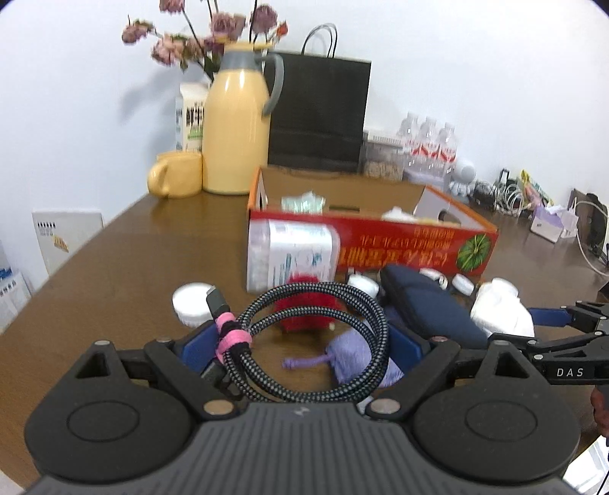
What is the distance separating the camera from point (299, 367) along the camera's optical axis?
0.651 ft

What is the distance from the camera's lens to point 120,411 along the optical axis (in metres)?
0.049

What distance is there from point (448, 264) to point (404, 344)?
0.844ft

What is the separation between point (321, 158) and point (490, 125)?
1.995 ft

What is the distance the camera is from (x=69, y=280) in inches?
9.66

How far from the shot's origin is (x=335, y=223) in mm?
285

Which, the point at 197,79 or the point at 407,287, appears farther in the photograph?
the point at 197,79

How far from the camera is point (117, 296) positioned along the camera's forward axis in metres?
0.239

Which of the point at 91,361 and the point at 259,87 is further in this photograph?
the point at 259,87

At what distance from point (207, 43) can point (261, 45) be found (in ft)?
0.413

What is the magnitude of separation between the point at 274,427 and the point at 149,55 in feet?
3.043

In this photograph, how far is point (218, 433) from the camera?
4.9 centimetres

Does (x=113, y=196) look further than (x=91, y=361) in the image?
Yes

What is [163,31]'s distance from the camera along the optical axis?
1.813ft

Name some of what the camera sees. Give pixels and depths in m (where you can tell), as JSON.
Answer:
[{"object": "table", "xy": [125, 266], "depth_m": 0.287}, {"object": "yellow thermos", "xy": [236, 130], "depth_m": 0.488}, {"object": "coiled braided cable", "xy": [316, 339]}]

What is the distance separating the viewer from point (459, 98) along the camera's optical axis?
683 mm

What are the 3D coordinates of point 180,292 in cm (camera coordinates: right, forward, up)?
(-10.8, 23.4, -3.3)

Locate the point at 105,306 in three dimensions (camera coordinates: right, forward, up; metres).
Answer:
(-0.192, 0.224, -0.050)
